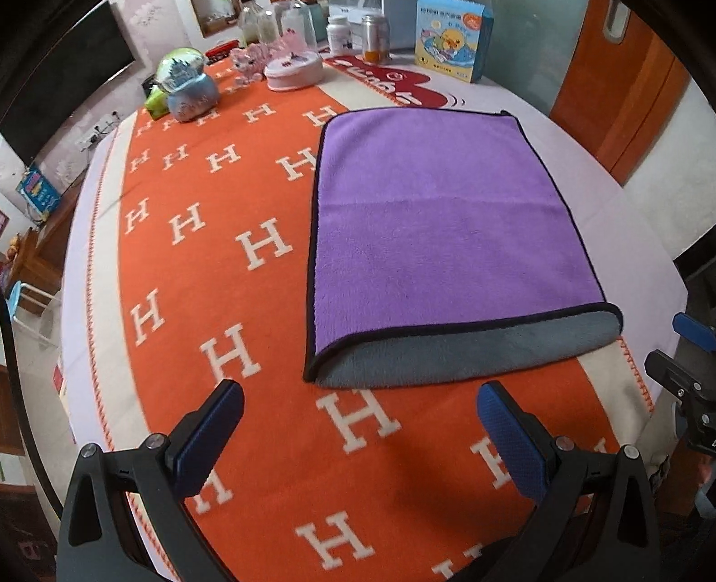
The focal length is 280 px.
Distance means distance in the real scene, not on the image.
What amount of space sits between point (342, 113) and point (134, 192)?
1.125 ft

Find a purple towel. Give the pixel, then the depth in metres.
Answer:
[441,233], 0.240 metres

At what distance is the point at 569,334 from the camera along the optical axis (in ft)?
0.605

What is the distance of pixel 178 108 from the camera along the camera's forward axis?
1.138 ft

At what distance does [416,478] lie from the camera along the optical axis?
16.7 cm

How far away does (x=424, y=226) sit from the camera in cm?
24.3

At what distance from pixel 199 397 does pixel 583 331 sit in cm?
33.9

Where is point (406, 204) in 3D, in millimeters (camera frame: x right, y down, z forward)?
(46, -82, 253)

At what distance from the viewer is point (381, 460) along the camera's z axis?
174mm

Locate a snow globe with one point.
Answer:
(187, 85)

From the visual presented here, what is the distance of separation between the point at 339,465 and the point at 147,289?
10.40 inches

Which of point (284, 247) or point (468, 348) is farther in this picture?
point (284, 247)

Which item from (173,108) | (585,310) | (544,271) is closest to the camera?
(585,310)

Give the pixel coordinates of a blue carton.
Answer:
(454,37)

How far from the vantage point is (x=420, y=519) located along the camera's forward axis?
0.153m

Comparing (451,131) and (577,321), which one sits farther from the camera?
(451,131)

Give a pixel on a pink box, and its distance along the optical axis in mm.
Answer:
(294,72), 349 mm

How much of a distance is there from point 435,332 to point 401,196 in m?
0.138

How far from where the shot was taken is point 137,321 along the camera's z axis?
229mm

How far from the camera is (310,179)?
0.926 feet

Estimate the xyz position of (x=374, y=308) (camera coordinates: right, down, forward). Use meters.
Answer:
(0.013, 0.013, 0.215)
